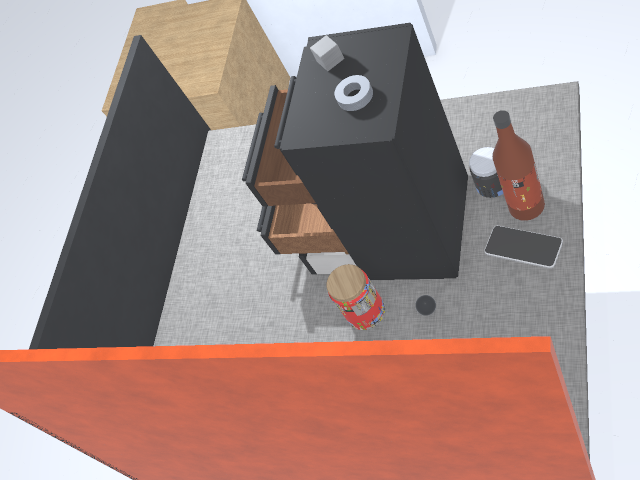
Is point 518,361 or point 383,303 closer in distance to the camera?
point 518,361

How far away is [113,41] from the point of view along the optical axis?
424.7 centimetres

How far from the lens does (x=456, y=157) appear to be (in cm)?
176.1

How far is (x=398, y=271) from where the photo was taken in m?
1.750

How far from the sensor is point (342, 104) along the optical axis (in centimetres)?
142.1

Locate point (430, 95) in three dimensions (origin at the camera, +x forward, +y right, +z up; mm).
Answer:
(1583, 211, 276)

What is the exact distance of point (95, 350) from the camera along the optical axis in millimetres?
1214

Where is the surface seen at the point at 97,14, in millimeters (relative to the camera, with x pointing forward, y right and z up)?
(4428, -1190, 1206)

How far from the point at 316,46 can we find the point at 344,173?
0.236 m

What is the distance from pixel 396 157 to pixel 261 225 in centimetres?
49.0

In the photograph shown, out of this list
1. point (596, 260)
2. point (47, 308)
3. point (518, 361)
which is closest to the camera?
point (518, 361)

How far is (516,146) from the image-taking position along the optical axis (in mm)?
1575

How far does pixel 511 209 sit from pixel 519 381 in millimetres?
737

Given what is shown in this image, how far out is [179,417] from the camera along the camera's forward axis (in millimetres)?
1392

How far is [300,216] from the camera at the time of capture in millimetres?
1834

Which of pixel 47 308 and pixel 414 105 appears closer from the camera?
pixel 414 105

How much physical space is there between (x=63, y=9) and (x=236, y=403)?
12.619 ft
